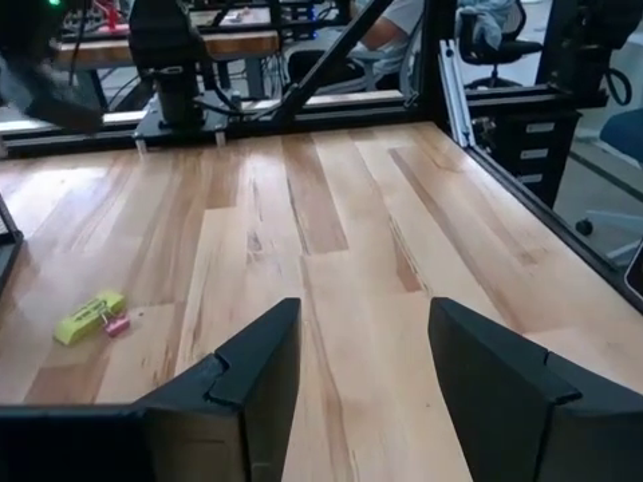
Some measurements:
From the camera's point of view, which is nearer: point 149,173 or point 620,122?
point 149,173
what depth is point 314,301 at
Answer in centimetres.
32.4
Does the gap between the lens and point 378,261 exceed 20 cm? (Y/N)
Y.
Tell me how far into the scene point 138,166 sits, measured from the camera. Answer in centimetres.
55.6
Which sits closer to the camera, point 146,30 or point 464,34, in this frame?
point 146,30
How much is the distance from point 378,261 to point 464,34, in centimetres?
321.6
